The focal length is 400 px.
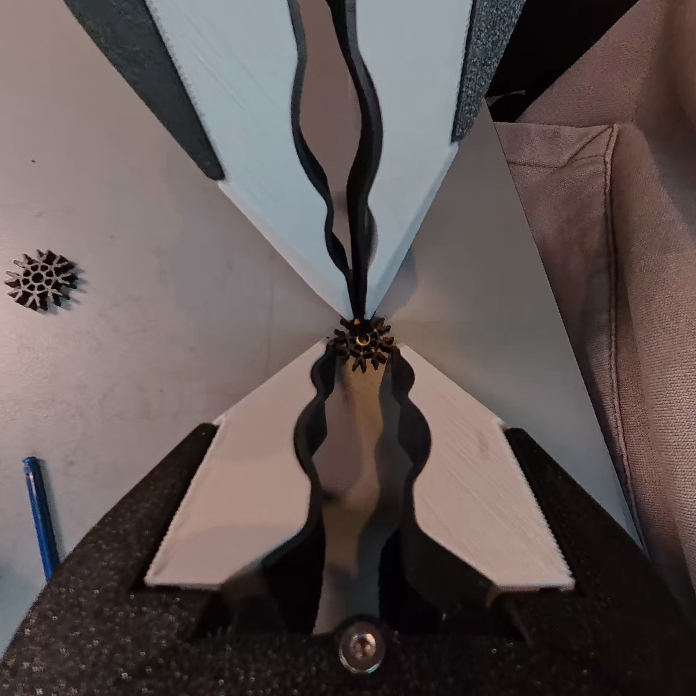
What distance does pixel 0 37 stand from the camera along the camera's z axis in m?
0.195

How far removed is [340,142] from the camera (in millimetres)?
185

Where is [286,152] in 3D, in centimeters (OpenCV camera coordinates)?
(-1.4, -4.5, 10.2)

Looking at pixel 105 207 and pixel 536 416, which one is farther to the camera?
pixel 105 207

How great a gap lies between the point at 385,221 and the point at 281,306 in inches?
2.35

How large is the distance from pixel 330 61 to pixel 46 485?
20.7 centimetres

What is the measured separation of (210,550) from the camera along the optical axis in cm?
6.6

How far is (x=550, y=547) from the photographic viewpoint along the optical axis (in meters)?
0.064

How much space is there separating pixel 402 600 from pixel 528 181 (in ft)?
0.661

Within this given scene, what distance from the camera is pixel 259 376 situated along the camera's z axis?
0.501ft

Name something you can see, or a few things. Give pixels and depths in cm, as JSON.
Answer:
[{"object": "black toothed wheel", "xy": [363, 344], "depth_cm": 15.3}]

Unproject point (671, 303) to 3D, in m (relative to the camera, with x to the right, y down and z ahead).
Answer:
(0.111, -0.015, 0.134)

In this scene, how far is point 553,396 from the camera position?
0.498ft

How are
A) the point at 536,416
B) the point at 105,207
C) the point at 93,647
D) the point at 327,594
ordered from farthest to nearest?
the point at 105,207 > the point at 536,416 > the point at 327,594 > the point at 93,647

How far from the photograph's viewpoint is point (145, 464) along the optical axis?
0.142 meters

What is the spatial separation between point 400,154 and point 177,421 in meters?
0.113

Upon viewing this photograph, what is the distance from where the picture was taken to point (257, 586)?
6.1 cm
